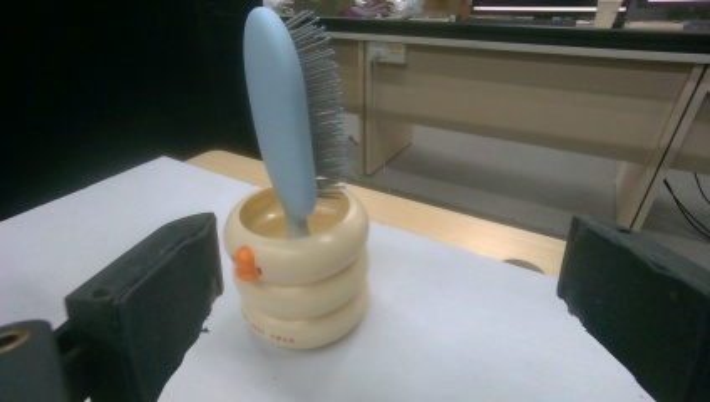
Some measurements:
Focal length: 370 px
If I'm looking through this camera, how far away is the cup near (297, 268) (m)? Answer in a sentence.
The cup near (297, 268) appears at a camera distance of 0.225 m.
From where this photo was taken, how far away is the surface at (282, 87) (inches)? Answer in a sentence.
From where the picture was taken, the surface at (282, 87) is about 6.4 in away.
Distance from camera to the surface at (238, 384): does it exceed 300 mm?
no
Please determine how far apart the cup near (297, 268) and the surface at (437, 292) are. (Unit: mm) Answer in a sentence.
The distance of the cup near (297, 268) from the surface at (437, 292) is about 150 mm.
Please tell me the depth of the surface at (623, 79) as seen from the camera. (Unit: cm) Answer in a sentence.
The z-distance from the camera to the surface at (623, 79) is 124.6 cm.
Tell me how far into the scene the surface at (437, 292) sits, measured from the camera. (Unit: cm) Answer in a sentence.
Relative to the camera, the surface at (437, 292) sits at a depth of 32.0 cm.
